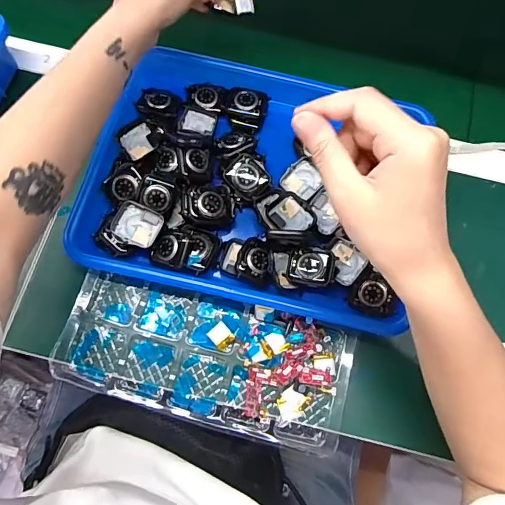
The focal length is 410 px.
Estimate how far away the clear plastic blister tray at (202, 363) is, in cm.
38.2
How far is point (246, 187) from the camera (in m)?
0.395
